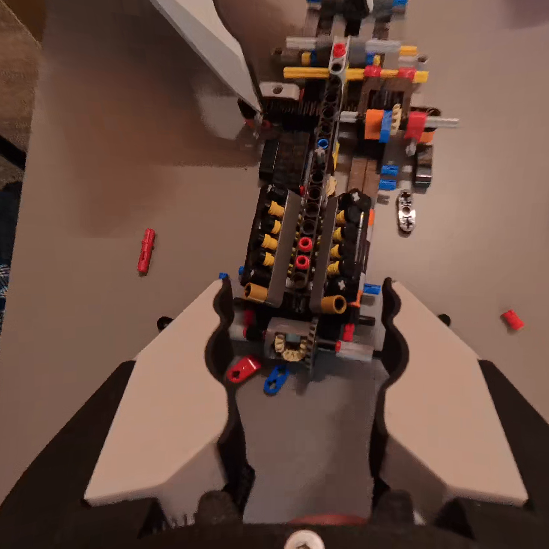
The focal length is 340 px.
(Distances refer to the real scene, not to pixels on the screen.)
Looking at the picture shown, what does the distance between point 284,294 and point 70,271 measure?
0.125m

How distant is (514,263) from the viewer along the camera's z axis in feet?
0.541

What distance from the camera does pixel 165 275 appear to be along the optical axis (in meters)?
0.193

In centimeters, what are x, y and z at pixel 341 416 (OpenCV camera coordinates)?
(3.3, 6.9, 15.7)

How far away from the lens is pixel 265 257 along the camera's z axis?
0.500ft

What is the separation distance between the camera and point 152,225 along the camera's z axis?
0.203 meters

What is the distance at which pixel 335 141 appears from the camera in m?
0.173

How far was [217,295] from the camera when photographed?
0.395 feet

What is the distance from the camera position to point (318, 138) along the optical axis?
0.172m

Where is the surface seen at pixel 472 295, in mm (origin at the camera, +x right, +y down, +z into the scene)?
(100, 11, 164)

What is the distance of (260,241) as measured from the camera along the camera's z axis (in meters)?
0.156

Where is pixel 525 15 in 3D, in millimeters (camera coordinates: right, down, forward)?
(146, -148, 205)

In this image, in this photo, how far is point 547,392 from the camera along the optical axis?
14.5 cm

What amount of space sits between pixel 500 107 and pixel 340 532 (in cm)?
22.6
